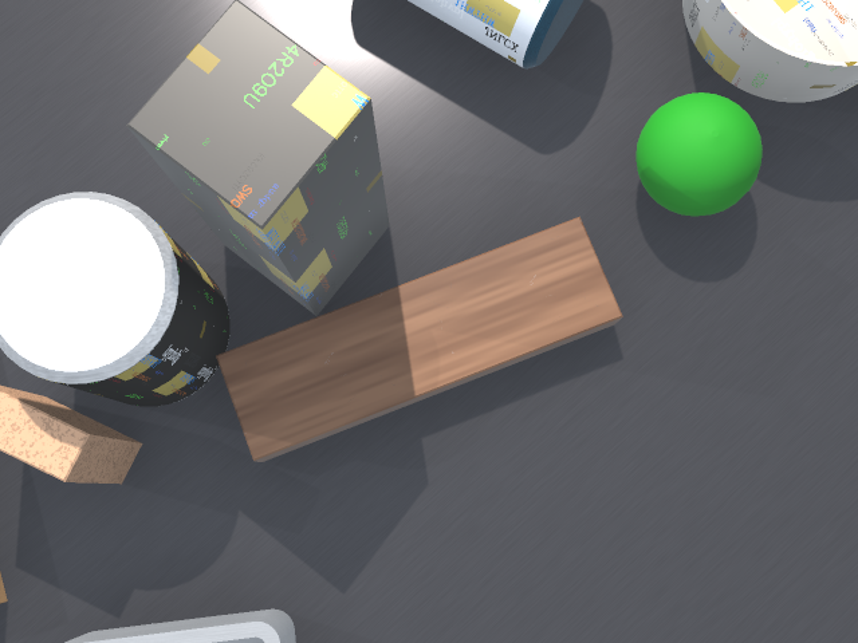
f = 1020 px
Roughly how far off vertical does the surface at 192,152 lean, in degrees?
90
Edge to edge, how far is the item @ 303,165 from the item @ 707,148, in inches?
4.7
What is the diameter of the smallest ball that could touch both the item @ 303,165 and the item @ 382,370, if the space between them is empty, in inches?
0.2
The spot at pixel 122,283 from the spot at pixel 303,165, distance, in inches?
3.8
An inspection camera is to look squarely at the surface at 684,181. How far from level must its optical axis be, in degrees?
39
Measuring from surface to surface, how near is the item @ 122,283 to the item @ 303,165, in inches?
0.6
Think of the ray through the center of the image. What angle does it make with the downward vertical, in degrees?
10
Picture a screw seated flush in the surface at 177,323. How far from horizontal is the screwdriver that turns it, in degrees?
0
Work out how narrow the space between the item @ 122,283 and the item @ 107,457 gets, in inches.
0.5
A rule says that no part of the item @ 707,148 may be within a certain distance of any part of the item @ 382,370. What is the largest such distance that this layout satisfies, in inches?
1.3
